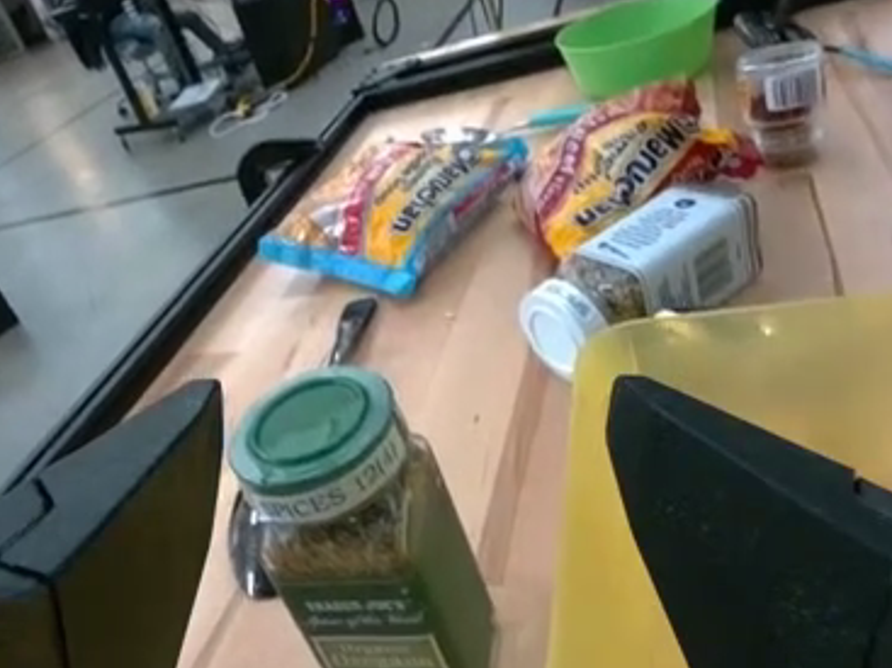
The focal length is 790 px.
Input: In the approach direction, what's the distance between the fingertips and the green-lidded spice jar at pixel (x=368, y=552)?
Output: Approx. 66 mm.
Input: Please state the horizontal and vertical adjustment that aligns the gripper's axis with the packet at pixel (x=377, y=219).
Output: The gripper should go 8 mm right and 74 mm down.
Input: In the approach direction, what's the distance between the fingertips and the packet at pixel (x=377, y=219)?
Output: Approx. 349 mm.
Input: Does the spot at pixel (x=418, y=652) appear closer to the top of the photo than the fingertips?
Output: No.
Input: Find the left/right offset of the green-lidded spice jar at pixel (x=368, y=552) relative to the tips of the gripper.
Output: It comes to 4 mm left.
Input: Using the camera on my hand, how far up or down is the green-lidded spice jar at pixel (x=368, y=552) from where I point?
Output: I'd say 79 mm down.
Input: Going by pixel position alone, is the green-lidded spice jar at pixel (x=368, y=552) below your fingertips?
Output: Yes.
